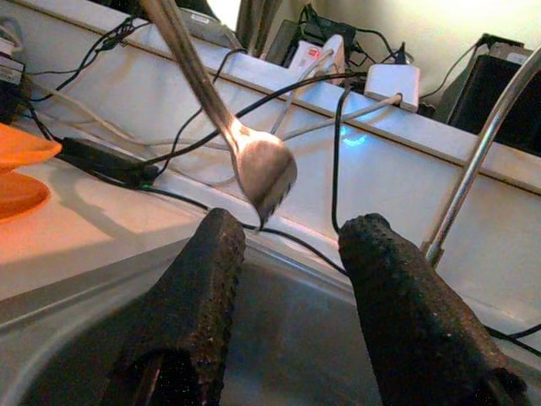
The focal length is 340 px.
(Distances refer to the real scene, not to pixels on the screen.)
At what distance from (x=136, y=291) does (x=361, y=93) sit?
0.36 m

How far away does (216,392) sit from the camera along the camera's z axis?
0.199 ft

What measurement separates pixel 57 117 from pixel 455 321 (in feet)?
2.17

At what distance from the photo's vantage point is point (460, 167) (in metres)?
0.44

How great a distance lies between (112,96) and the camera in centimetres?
55.5

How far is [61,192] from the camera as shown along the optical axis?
0.37m

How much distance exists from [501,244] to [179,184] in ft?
1.51

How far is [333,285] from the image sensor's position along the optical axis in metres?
0.42

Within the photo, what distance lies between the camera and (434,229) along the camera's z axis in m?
0.41

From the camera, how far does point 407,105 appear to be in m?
0.42

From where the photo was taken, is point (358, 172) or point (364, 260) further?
point (358, 172)

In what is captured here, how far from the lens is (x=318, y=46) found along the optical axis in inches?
20.76

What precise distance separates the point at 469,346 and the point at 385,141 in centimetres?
43.6

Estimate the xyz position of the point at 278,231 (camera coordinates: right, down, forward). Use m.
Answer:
(0.013, 0.048, 0.499)

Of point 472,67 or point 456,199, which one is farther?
point 472,67

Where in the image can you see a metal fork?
[253, 161]

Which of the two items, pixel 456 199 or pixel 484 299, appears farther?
pixel 484 299

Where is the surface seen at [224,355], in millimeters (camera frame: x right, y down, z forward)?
(-9, 30, 65)
